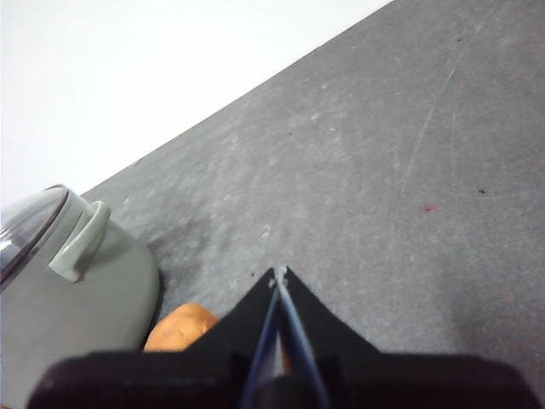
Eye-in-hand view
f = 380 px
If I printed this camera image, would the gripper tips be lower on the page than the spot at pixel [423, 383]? No.
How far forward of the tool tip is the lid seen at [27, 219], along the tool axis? 0.266 metres.
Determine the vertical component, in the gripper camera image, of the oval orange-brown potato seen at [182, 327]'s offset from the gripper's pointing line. It's 0.099 metres down.
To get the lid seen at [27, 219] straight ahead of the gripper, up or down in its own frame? The gripper should go down.
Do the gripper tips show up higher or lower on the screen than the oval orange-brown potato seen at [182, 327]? In the picture, the gripper tips appear higher than the oval orange-brown potato seen at [182, 327].
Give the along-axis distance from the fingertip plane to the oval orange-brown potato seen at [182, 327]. Close to 0.096 metres.
